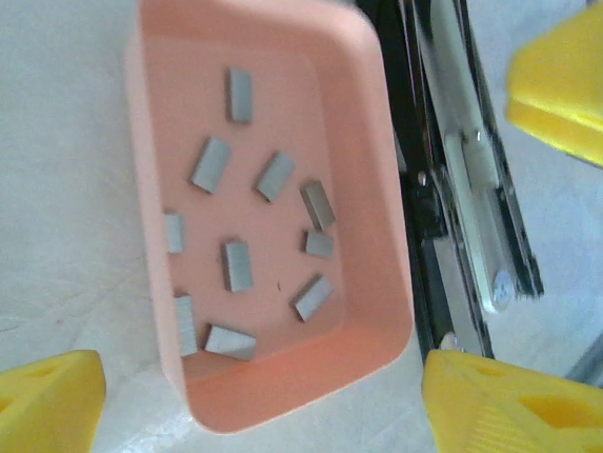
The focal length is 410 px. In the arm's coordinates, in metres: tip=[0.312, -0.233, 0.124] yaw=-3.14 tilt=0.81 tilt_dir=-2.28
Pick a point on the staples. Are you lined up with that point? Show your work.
Staples: at (239, 264)
Spot straight below the gripper: (126, 323)
Gap right in the image ≈ 0.053 m
Gap up in the image ≈ 0.025 m
Image right, in the arm's axes = (cos(yaw), sin(yaw)) = (cos(-3.14), sin(-3.14)) = (-1.000, -0.002)
Image up, in the arm's axes = (-sin(yaw), cos(yaw)) = (0.002, -1.000)
Move = gap right * image right + gap up * image up = 0.053 * (-1.000, -0.002) + 0.025 * (0.002, -1.000) = (-0.053, -0.025) m
Goal = tip + move = (0.312, -0.233) + (-0.053, -0.025) = (0.259, -0.258) m
Distance to move = sqrt((-0.053)^2 + (-0.025)^2) = 0.059 m
Lined up (within 0.02 m)? 0.059 >= 0.02, so no
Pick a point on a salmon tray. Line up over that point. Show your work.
Salmon tray: at (286, 382)
Spot straight below the gripper: (126, 323)
Gap right in the image ≈ 0.068 m
Gap up in the image ≈ -0.030 m
Image right, in the arm's axes = (cos(yaw), sin(yaw)) = (cos(-3.14), sin(-3.14)) = (-1.000, -0.002)
Image up, in the arm's axes = (-sin(yaw), cos(yaw)) = (0.002, -1.000)
Move = gap right * image right + gap up * image up = 0.068 * (-1.000, -0.002) + (-0.030) * (0.002, -1.000) = (-0.068, 0.030) m
Goal = tip + move = (0.312, -0.233) + (-0.068, 0.030) = (0.244, -0.203) m
Distance to move = sqrt((-0.068)^2 + 0.030^2) = 0.074 m
Lined up to begin with (within 0.02 m)? 0.074 >= 0.02, so no
